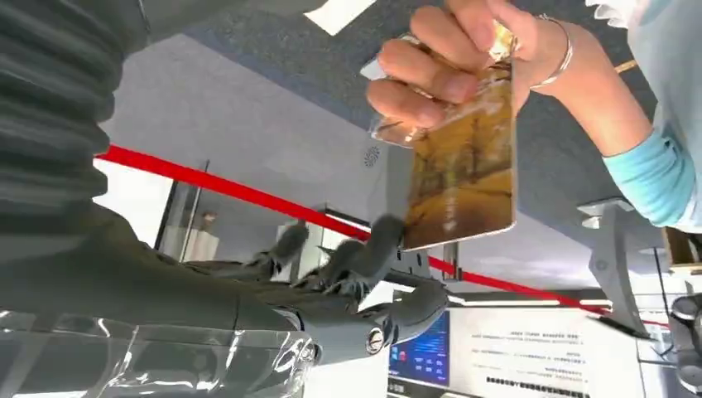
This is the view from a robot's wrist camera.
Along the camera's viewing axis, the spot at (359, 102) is 2.02 metres out.
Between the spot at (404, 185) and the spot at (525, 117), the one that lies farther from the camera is the spot at (525, 117).
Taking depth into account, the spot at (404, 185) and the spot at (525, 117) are 1.05 metres apart.
